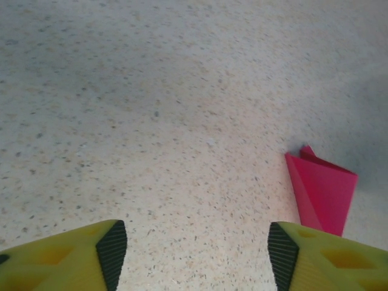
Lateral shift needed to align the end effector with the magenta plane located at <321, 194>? right 0.141 metres
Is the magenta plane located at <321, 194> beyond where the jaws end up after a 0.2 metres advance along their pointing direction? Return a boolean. false
